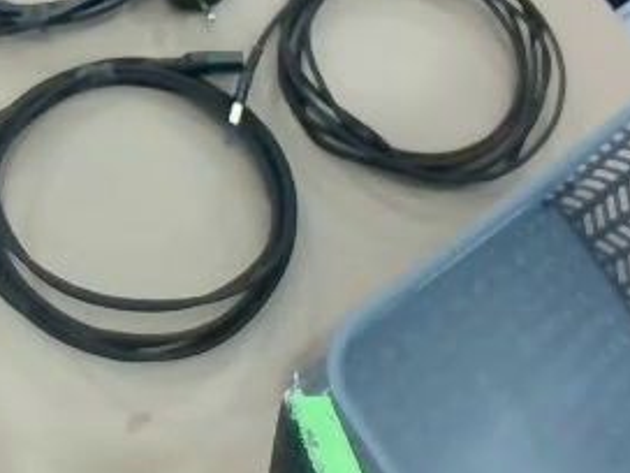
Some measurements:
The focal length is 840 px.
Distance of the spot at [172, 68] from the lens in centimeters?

around 44.9 cm

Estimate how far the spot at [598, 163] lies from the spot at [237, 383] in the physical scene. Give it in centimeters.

around 22.1 cm

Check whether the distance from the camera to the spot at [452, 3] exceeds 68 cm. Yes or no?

no

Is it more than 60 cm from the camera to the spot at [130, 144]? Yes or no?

no

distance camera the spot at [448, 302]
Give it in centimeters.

around 45.7 cm

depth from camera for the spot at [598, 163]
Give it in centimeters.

around 43.5 cm

